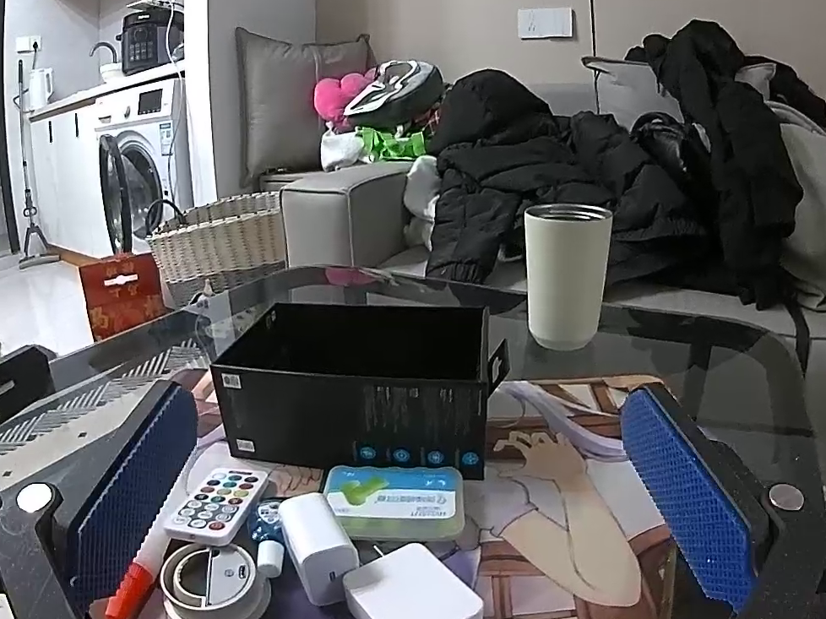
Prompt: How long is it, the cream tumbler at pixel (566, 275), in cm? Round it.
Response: close to 14 centimetres

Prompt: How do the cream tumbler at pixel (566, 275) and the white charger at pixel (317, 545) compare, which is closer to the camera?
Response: It looks like the white charger is nearer.

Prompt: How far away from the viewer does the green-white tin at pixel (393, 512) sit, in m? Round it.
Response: Close to 0.25 metres.

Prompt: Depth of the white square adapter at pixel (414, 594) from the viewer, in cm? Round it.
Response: That's 19 centimetres.

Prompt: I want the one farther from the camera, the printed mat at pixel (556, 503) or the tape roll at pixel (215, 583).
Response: My answer is the printed mat.

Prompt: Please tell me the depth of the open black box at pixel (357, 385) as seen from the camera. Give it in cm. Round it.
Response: 28 centimetres from the camera.

